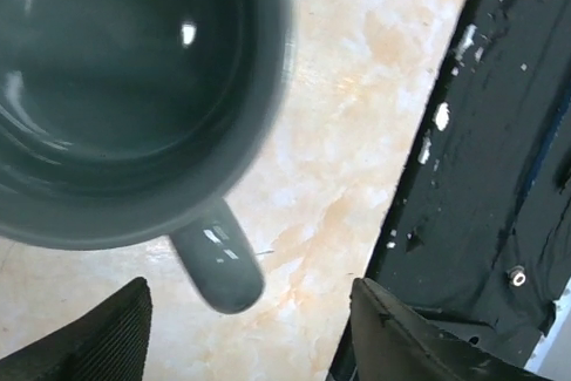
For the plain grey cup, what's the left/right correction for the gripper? left: 6.9 cm
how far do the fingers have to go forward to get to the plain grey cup ~7.6 cm
